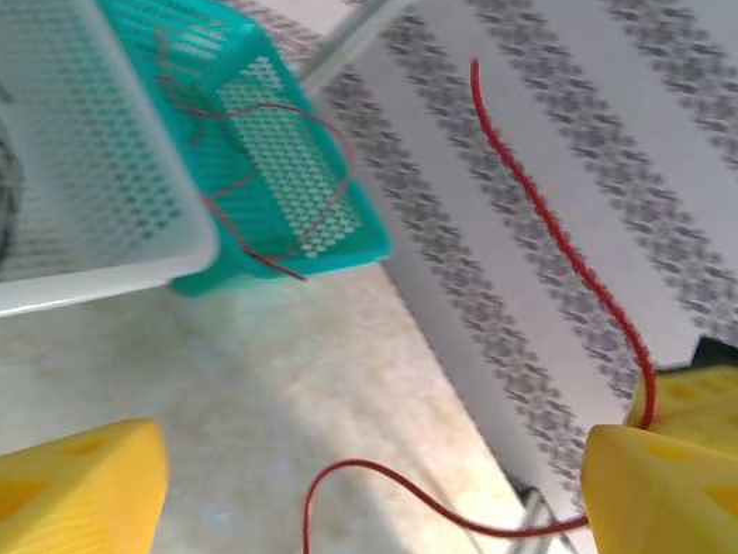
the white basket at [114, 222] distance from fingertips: 383mm
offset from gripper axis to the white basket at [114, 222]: left by 197mm; down by 94mm
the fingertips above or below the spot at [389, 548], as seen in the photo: above
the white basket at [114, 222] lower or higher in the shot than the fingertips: higher
